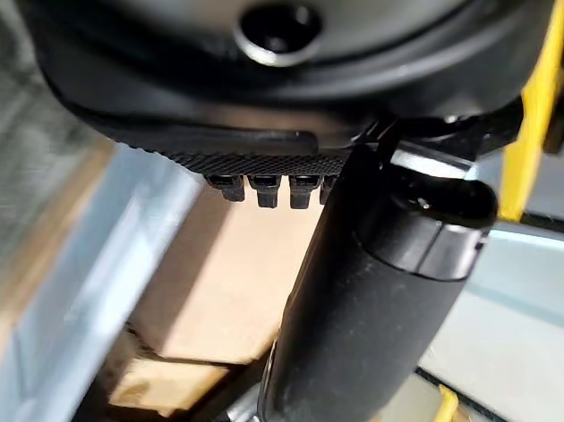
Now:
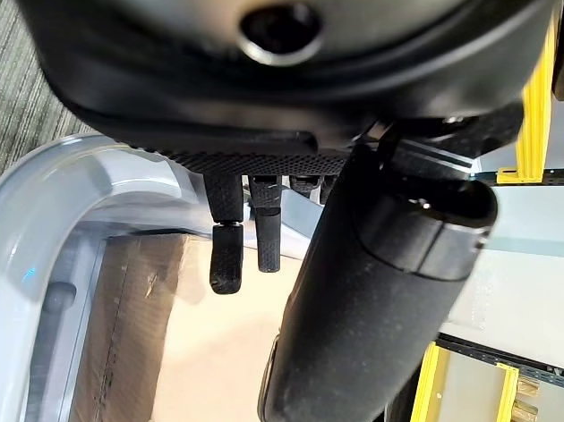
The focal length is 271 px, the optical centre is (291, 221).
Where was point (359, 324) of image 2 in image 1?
on the gripper
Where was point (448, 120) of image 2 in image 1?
on the gripper
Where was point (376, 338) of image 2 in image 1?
on the gripper
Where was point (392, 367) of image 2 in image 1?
on the gripper
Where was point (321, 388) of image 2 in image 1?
on the gripper
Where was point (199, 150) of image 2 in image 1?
on the gripper
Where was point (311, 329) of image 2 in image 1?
on the gripper
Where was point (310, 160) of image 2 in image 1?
on the gripper
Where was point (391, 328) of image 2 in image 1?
on the gripper
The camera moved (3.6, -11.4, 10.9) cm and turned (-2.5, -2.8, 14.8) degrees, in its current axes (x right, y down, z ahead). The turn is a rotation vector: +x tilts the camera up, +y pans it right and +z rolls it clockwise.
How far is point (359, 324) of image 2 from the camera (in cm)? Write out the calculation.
Match in image 1: it moves with the camera, so can't triangulate
Depth by eye ≈ 6.9 cm
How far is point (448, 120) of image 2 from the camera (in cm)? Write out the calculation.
Match in image 1: it moves with the camera, so can't triangulate
Depth by eye ≈ 5.6 cm
